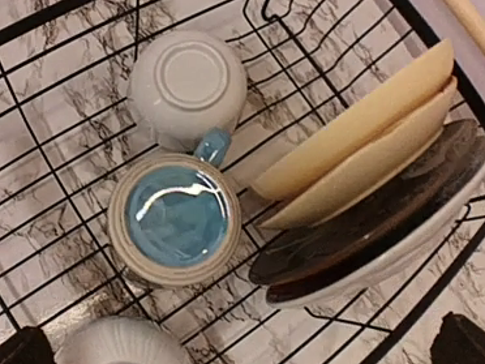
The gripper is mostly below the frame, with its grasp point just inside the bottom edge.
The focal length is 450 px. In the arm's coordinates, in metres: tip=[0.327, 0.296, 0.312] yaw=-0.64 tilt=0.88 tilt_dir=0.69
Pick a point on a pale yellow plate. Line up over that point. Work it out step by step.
Pale yellow plate: pixel (415, 84)
Going straight down, the gripper lands at: (143, 312)
Offset right in the image ≈ 0.137 m
Offset up in the image ≈ 0.132 m
Image right, in the arm's axes = (cos(yaw), sin(yaw)) = (cos(-0.64), sin(-0.64)) = (0.802, -0.597)
Image up, in the arm's axes = (-sin(yaw), cos(yaw)) = (0.597, 0.802)
Move = offset right × image right + offset up × image up = 0.137 × (0.802, -0.597) + 0.132 × (0.597, 0.802) = (0.189, 0.024) m
New position = tip + move = (0.327, 0.296) + (0.189, 0.024) = (0.516, 0.320) m
Distance to move = √(0.189² + 0.024²) = 0.191 m
Lined up before moving (within 0.02 m)? 0.191 ≥ 0.02, so no
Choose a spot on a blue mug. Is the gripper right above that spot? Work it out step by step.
Blue mug: pixel (174, 208)
Going straight down, the gripper lands at: (143, 312)
Offset right in the image ≈ 0.007 m
Offset up in the image ≈ 0.068 m
Image right, in the arm's axes = (cos(yaw), sin(yaw)) = (cos(-0.64), sin(-0.64)) = (0.802, -0.597)
Image up, in the arm's axes = (-sin(yaw), cos(yaw)) = (0.597, 0.802)
Move = offset right × image right + offset up × image up = 0.007 × (0.802, -0.597) + 0.068 × (0.597, 0.802) = (0.046, 0.050) m
New position = tip + move = (0.327, 0.296) + (0.046, 0.050) = (0.373, 0.346) m
Distance to move = √(0.046² + 0.050²) = 0.068 m
Lined up (within 0.02 m)? 0.068 ≥ 0.02, so no
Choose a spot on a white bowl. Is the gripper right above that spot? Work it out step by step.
White bowl: pixel (188, 84)
Going straight down, the gripper lands at: (143, 312)
Offset right in the image ≈ 0.021 m
Offset up in the image ≈ 0.181 m
Image right, in the arm's axes = (cos(yaw), sin(yaw)) = (cos(-0.64), sin(-0.64)) = (0.802, -0.597)
Image up, in the arm's axes = (-sin(yaw), cos(yaw)) = (0.597, 0.802)
Move = offset right × image right + offset up × image up = 0.021 × (0.802, -0.597) + 0.181 × (0.597, 0.802) = (0.125, 0.133) m
New position = tip + move = (0.327, 0.296) + (0.125, 0.133) = (0.452, 0.429) m
Distance to move = √(0.125² + 0.133²) = 0.183 m
Lined up (within 0.02 m)? 0.183 ≥ 0.02, so no
